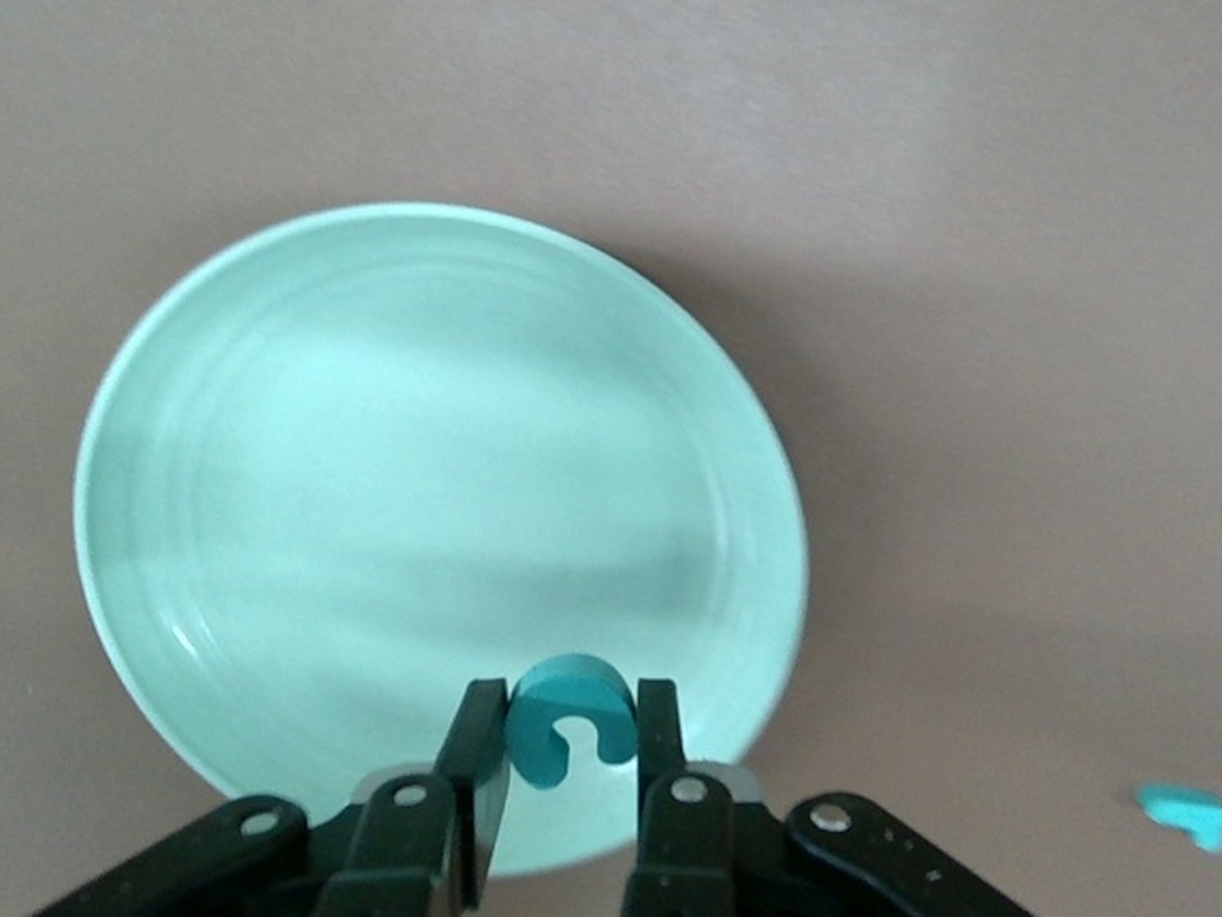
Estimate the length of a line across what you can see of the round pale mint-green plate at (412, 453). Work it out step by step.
Physical size ≈ 19.1 cm
Edge pixels: (80, 550), (780, 449)
Size in the image = √((780 − 80)² + (550 − 449)²) = 707 px
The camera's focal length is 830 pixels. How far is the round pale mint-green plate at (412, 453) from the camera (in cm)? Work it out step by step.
Depth = focal length × physical size ÷ size in the image = 830 × 19.1 ÷ 707 = 22.4 cm
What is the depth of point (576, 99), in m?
0.213
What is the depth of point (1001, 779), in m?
0.265
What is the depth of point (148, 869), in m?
0.099
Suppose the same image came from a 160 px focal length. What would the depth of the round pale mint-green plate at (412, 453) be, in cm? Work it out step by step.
Depth = focal length × physical size ÷ size in the image = 160 × 19.1 ÷ 707 = 4.3 cm
